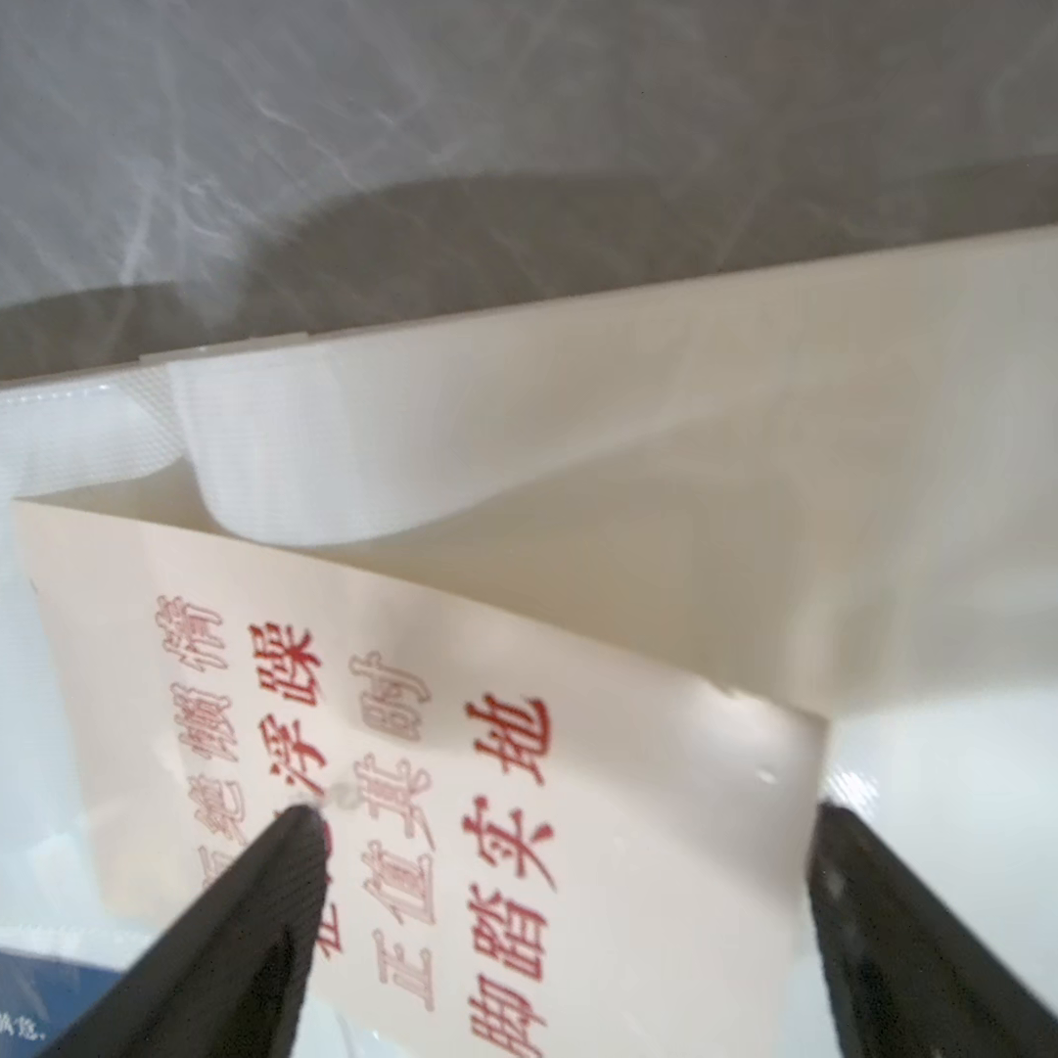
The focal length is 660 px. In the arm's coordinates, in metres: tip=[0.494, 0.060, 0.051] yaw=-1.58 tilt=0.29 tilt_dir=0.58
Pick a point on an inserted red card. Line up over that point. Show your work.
Inserted red card: pixel (563, 803)
Going straight down, the gripper lands at: (570, 825)
Offset right in the image ≈ -0.001 m
Offset up in the image ≈ 0.003 m
Image right, in the arm's axes = (cos(yaw), sin(yaw)) = (cos(-1.58), sin(-1.58)) = (-0.009, -1.000)
Image up, in the arm's axes = (-sin(yaw), cos(yaw)) = (1.000, -0.009)
Move = offset right × image right + offset up × image up = -0.001 × (-0.009, -1.000) + 0.003 × (1.000, -0.009) = (0.003, 0.001) m
New position = tip + move = (0.494, 0.060) + (0.003, 0.001) = (0.497, 0.061) m
Distance to move = √(0.003² + 0.001²) = 0.003 m
Lined up already (within 0.02 m)? 0.003 < 0.02, so yes
